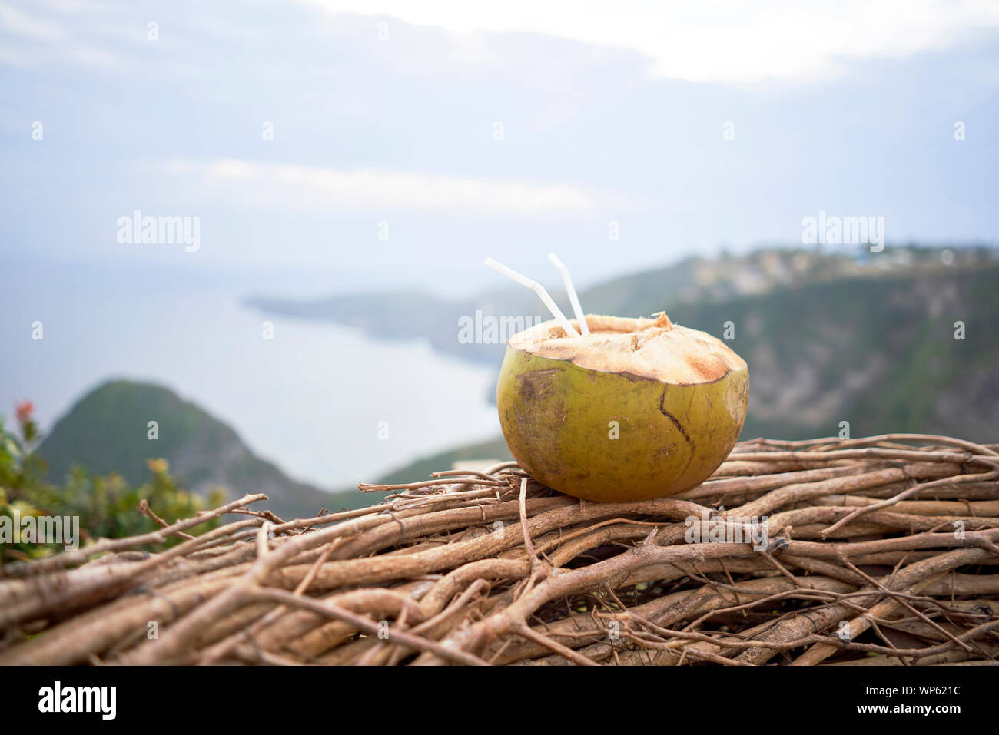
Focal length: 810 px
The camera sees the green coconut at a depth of 57.2 cm.
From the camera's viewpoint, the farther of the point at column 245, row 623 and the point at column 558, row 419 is the point at column 558, row 419.
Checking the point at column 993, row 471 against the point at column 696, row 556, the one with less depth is the point at column 696, row 556.
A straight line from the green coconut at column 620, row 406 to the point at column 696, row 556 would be 13.0 cm long.
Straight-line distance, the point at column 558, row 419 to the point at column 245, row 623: 25.0 cm.
